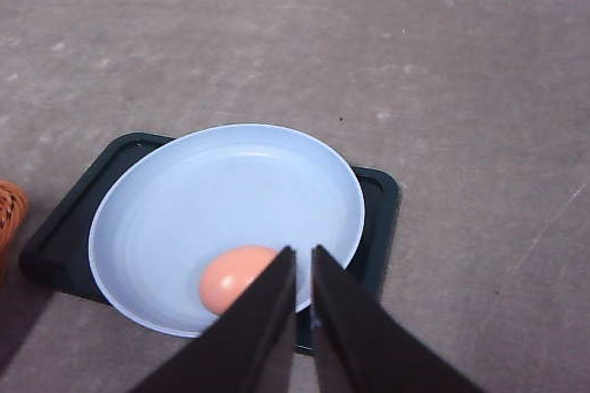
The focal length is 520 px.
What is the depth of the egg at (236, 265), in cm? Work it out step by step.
Physical size ~ 4.8 cm
Endpoints: (202, 302), (256, 245)
Size in pixels = sqrt((256 - 202)**2 + (302 - 245)**2) = 79 px
Depth = focal length * physical size / size in pixels = 520 * 4.8 / 79 = 31.6 cm
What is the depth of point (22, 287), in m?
0.385
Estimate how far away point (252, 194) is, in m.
0.430
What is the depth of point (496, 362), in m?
0.322
